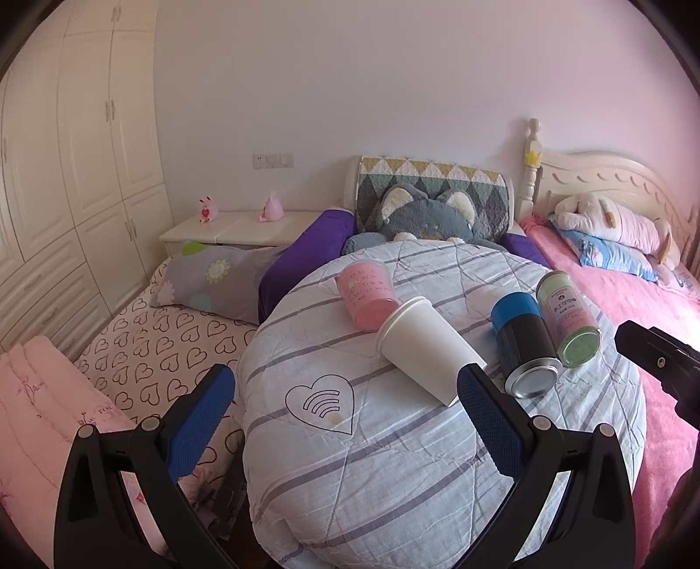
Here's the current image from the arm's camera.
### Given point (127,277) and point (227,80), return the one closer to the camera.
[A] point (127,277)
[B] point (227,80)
B

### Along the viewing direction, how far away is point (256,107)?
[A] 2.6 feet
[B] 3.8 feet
B

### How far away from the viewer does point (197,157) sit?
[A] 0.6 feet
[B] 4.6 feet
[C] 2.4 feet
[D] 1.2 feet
B

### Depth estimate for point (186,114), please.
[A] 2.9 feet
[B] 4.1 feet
B

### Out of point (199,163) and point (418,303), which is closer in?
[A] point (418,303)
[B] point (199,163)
A

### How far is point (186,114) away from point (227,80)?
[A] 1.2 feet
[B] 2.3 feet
A

